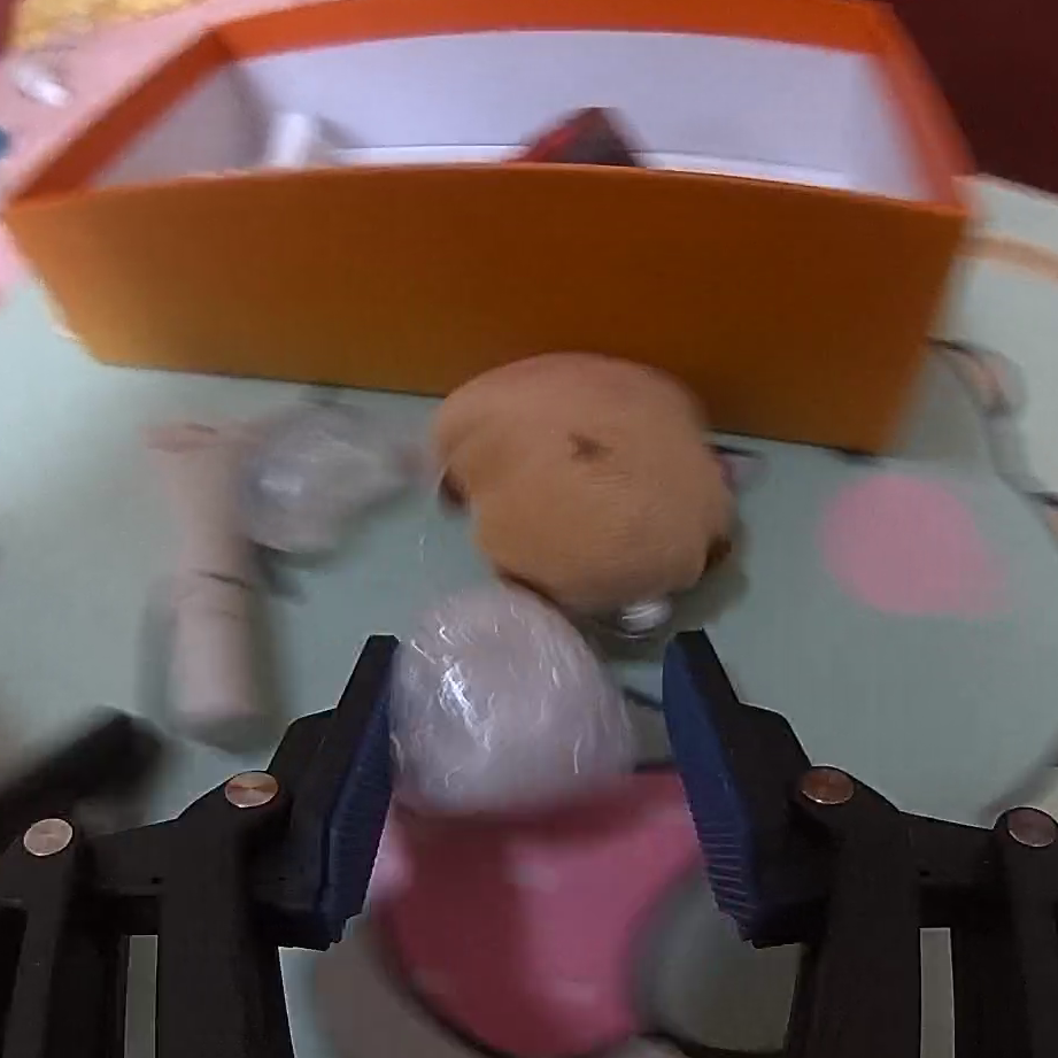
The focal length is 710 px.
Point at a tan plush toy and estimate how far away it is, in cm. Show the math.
Pixel: (584, 469)
Edge pixels: (475, 528), (705, 439)
Span in the image = √((705 − 475)² + (528 − 439)²) = 247 px
True span ≈ 4.3 cm
Depth = focal length × true span ÷ span in the image = 710 × 4.3 ÷ 247 = 12.4 cm
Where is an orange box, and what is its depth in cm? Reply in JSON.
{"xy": [775, 256], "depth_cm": 11.4}
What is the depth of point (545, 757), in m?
0.099
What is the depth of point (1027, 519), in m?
0.138
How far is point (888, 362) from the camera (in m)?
0.127
